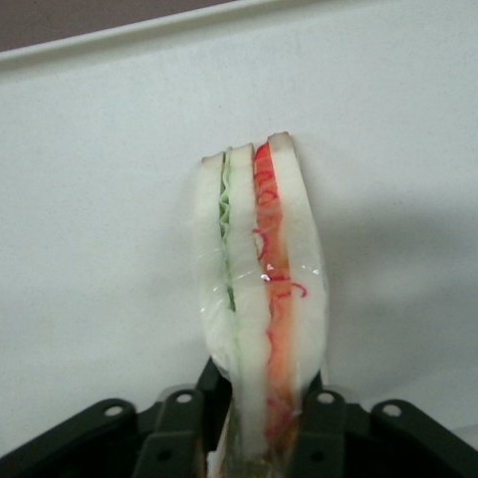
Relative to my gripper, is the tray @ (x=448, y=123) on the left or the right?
right
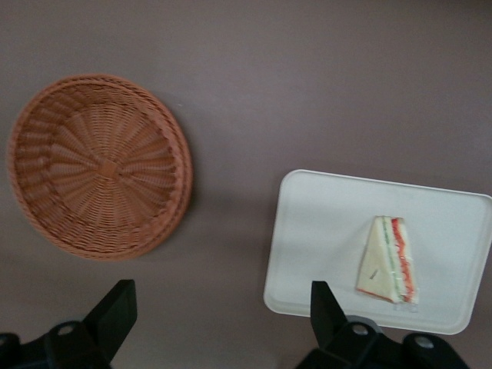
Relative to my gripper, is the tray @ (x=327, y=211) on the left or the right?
right
